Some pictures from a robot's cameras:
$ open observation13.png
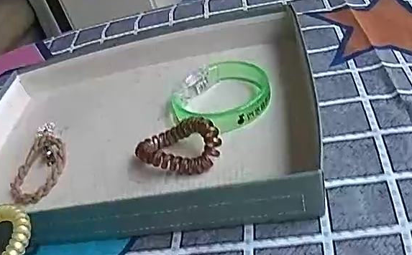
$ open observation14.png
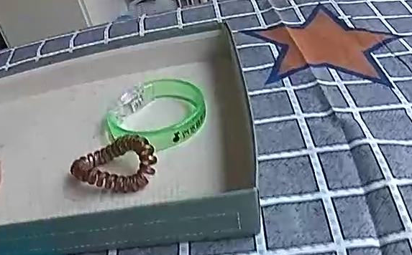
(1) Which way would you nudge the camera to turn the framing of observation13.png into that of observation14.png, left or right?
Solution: Right
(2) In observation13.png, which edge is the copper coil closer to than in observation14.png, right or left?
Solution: Right
